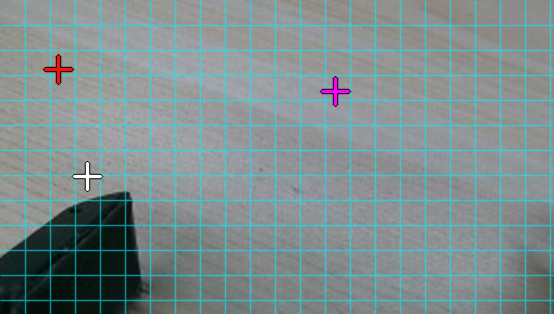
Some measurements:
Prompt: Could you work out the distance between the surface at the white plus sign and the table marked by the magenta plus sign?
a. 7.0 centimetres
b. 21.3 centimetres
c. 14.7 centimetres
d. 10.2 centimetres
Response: a

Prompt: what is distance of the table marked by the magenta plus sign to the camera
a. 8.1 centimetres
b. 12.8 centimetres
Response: b

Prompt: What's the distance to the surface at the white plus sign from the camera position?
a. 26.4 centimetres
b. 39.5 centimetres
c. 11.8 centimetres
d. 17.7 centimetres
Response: c

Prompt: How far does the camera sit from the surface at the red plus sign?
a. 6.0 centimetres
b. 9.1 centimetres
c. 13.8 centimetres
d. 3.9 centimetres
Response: c

